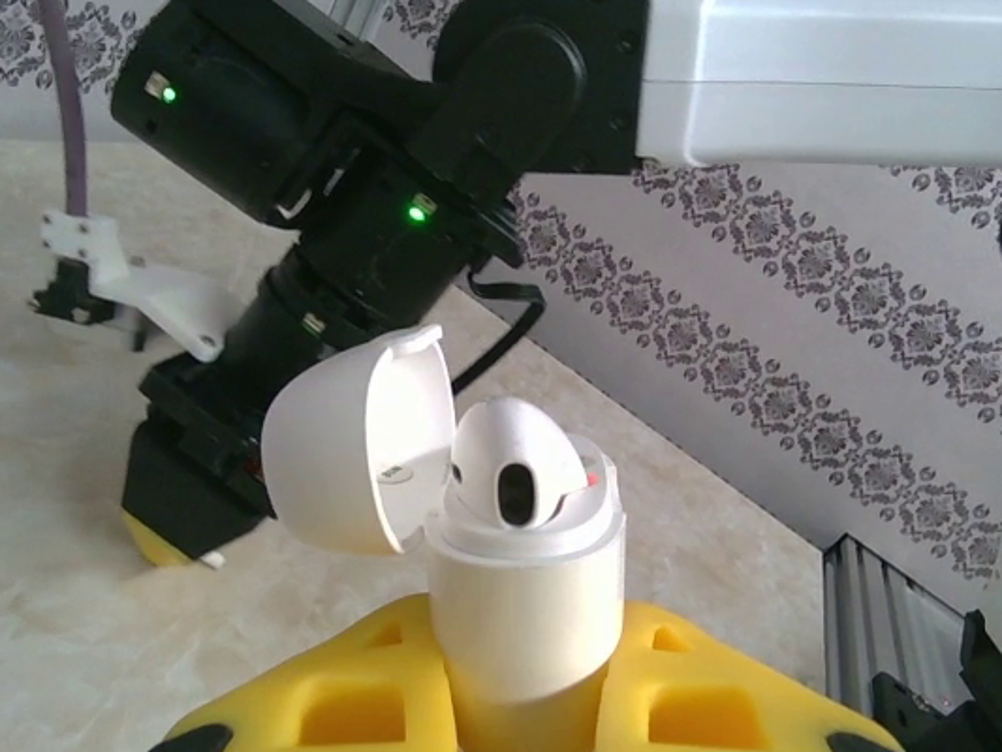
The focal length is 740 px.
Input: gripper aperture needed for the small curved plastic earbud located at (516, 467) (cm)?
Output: 1.3 centimeters
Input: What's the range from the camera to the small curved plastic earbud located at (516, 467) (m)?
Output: 0.070 meters
